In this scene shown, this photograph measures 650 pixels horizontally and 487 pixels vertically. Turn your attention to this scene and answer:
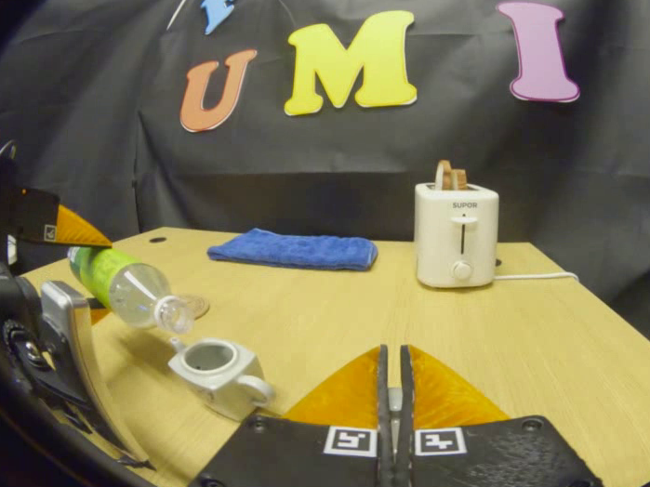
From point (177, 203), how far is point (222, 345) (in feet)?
3.00

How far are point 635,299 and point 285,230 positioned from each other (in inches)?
35.90

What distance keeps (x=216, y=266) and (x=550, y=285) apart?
624 mm

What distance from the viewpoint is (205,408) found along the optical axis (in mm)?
209

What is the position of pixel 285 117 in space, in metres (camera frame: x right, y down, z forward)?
(-0.119, -0.368, 0.714)

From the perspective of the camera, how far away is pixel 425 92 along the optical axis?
541 mm

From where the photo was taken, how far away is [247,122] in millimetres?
761

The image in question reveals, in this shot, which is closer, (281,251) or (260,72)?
(281,251)

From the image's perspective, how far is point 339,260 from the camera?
0.55m

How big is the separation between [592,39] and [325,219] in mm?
843

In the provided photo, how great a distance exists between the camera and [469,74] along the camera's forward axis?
475mm

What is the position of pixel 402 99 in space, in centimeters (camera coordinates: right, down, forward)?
(15.7, -36.3, 57.1)

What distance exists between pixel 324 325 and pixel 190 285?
0.904 feet

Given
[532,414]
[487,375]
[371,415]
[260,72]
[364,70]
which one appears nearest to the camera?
[371,415]

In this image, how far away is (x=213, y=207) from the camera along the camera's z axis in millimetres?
887

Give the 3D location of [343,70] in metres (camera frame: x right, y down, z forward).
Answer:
(0.020, -0.480, 0.614)

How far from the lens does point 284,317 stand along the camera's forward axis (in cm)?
38.7

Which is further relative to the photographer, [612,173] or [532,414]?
[612,173]

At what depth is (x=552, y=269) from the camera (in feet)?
1.38

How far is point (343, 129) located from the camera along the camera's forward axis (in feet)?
2.15

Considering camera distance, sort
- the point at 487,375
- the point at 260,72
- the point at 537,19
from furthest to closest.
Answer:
the point at 260,72 → the point at 537,19 → the point at 487,375

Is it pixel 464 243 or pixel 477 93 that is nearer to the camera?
pixel 464 243

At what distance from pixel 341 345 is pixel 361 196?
1.480 ft
